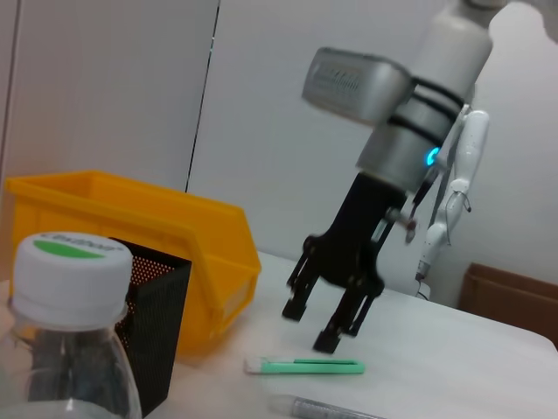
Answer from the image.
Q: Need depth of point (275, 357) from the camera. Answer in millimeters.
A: Approximately 510mm
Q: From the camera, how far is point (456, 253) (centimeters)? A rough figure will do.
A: Approximately 270cm
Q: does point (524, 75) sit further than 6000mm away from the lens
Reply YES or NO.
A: NO
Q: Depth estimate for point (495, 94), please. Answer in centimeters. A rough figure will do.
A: Approximately 253cm
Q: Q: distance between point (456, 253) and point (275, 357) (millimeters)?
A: Approximately 2365mm
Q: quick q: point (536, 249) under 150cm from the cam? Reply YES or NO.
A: NO
